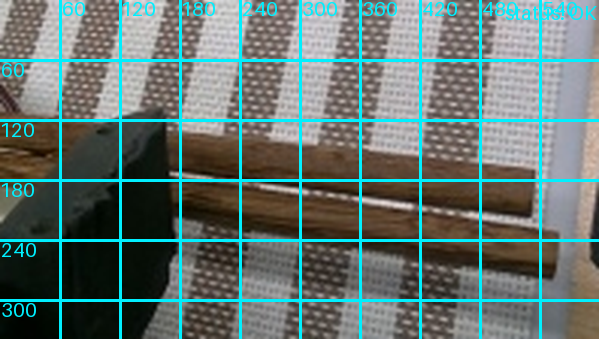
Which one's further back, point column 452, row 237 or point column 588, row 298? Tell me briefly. Point column 588, row 298.
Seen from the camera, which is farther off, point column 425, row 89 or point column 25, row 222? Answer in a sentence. It would be point column 425, row 89.
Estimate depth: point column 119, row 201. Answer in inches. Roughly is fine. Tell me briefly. Around 3 inches.
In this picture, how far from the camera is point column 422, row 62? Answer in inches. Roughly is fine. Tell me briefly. About 6 inches.
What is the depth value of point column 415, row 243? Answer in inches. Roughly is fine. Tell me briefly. Around 4 inches.
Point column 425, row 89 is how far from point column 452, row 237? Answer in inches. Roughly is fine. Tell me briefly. Looks like 2 inches.
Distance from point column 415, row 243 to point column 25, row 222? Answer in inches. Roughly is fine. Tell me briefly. About 2 inches, straight-line.
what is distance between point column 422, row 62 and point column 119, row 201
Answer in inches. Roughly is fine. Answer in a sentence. It comes to 3 inches.
